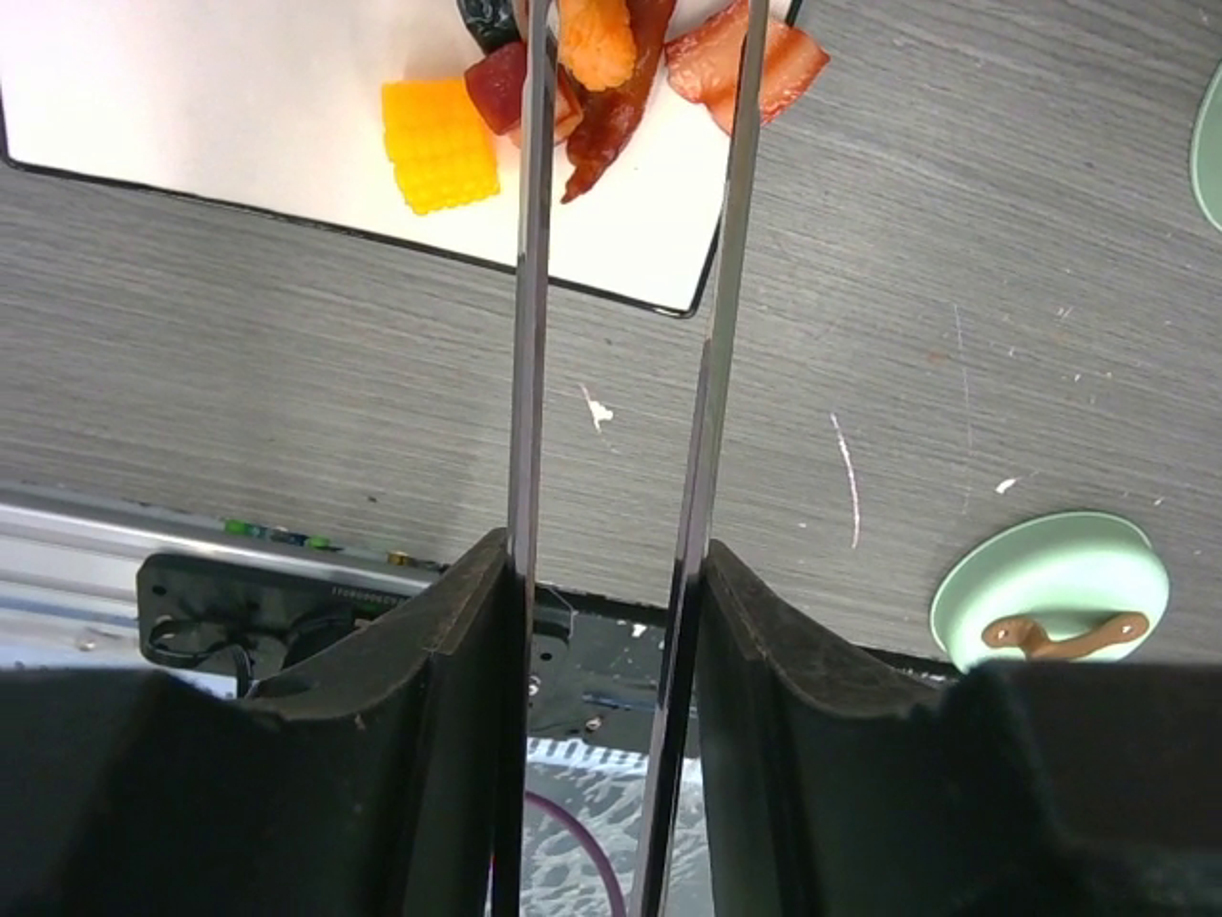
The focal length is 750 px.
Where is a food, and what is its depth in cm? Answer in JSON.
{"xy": [440, 142], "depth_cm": 20.1}
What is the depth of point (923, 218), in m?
0.263
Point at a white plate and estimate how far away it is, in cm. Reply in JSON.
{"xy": [243, 104], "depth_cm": 21.5}
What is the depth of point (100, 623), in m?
0.353
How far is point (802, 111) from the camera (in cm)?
24.0
